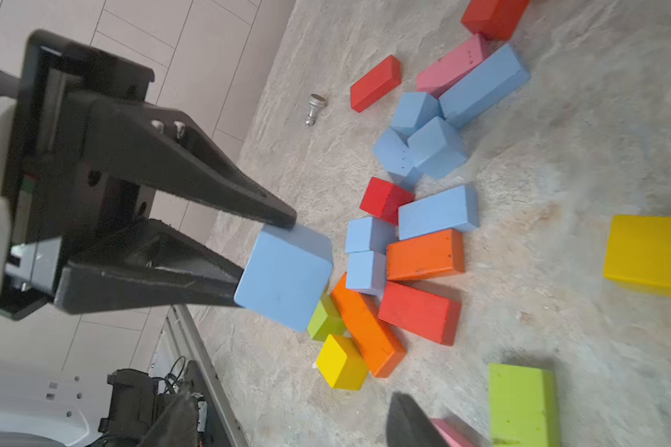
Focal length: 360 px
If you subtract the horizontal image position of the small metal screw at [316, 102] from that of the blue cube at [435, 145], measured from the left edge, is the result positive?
Yes.
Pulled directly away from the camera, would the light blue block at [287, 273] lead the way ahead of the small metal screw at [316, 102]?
No.
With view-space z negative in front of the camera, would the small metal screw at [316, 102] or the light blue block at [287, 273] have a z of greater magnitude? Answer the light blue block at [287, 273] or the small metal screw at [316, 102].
The small metal screw.
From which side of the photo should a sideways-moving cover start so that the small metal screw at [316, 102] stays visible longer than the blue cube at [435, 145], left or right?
Right.
